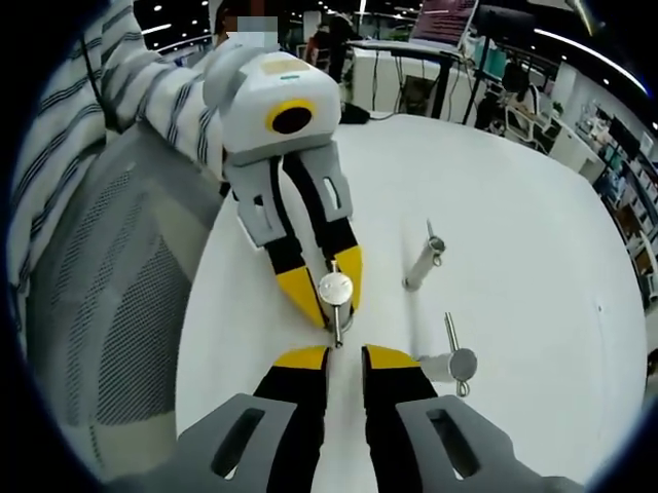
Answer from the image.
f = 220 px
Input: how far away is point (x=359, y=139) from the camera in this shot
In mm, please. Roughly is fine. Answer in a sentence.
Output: It's 328 millimetres away.
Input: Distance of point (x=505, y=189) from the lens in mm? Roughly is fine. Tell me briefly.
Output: Roughly 274 millimetres.
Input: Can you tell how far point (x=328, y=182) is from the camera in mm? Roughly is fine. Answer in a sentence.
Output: Its depth is about 155 millimetres.
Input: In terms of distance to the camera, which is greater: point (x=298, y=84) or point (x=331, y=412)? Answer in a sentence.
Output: Point (x=331, y=412) is further away.
